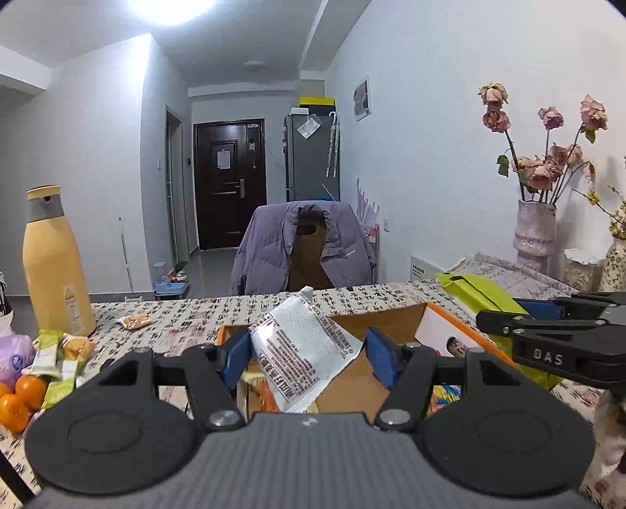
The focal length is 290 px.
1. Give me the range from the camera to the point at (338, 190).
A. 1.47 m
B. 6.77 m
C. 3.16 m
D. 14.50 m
C
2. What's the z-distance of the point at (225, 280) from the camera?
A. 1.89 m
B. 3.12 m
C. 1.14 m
B
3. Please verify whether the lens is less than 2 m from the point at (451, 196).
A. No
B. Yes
B
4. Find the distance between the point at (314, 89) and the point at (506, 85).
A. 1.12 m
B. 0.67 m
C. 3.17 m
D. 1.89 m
C
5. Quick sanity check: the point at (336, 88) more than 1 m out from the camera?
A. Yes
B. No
A
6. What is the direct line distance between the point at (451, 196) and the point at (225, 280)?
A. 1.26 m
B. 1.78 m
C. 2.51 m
C
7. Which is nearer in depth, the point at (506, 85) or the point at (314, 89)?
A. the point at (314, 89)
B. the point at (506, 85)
B
